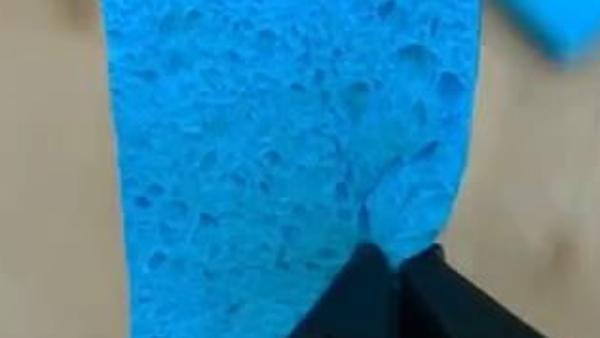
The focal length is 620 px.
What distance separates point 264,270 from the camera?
109 mm

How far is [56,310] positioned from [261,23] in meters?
0.15

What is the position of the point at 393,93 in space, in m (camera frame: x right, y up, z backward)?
(0.016, 0.012, -0.101)

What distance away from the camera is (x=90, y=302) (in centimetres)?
20.8

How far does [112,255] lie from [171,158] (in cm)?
11.0

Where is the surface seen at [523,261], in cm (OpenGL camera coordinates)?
(6.6, -2.7, -17.8)

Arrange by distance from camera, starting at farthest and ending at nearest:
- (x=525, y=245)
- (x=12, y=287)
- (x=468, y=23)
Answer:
(x=12, y=287) > (x=525, y=245) > (x=468, y=23)

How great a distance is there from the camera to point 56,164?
0.21 meters

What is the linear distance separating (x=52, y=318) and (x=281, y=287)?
0.13 metres

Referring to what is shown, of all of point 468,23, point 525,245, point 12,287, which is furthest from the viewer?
point 12,287

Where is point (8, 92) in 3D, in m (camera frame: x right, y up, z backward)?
(-0.103, 0.027, -0.221)

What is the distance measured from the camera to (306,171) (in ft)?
0.35

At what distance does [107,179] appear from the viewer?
0.21m

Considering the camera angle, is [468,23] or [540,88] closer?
[468,23]

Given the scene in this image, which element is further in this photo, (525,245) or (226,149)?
(525,245)

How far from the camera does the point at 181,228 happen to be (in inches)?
4.37

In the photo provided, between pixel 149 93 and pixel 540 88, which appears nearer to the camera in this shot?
pixel 149 93

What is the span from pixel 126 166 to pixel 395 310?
0.06 metres

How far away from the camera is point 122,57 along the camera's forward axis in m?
0.11

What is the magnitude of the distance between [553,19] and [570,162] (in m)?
0.04

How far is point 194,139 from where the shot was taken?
108 millimetres

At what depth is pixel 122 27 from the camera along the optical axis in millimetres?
105

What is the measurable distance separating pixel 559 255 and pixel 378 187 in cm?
9.9
